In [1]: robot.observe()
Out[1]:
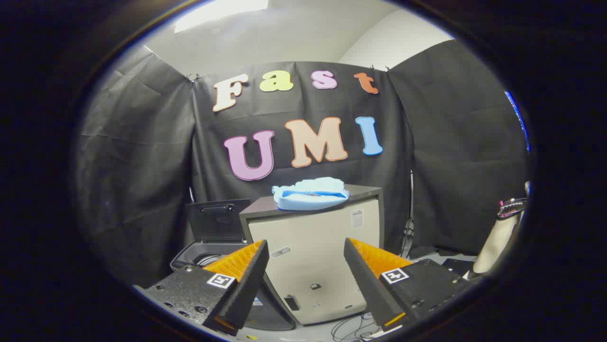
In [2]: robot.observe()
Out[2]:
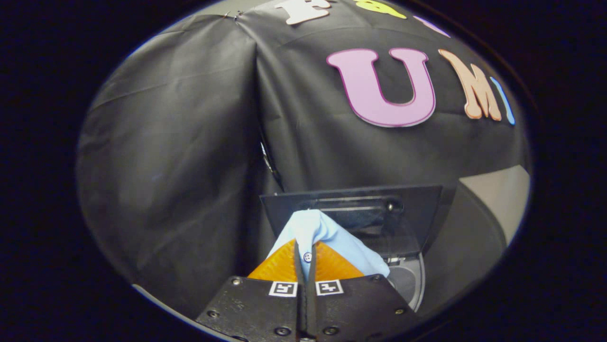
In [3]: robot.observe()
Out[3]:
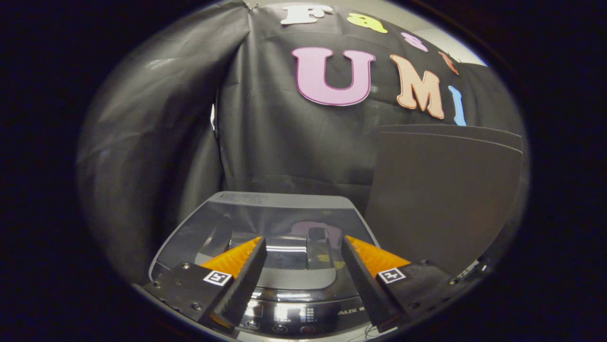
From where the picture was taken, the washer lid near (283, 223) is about 0.29 meters away.
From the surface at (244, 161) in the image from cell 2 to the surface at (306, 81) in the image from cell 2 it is 0.32 meters.
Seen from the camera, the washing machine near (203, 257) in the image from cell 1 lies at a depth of 0.48 meters.
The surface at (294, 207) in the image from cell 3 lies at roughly 0.33 meters from the camera.
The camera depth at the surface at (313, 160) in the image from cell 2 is 0.49 meters.
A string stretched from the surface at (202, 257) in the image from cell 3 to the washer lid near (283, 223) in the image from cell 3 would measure 0.17 meters.
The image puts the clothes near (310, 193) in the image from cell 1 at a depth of 0.39 meters.
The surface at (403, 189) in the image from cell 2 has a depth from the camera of 0.21 meters.
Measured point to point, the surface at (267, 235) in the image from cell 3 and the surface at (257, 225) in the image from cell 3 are 0.03 meters apart.
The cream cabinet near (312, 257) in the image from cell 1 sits 0.37 meters from the camera.
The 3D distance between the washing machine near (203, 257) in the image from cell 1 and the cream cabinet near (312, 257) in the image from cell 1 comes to 0.50 meters.
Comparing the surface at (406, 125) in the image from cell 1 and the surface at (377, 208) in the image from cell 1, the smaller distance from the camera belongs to the surface at (377, 208) in the image from cell 1.
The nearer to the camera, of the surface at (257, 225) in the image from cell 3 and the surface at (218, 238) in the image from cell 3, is the surface at (218, 238) in the image from cell 3.
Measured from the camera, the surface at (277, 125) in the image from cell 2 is 0.43 meters away.
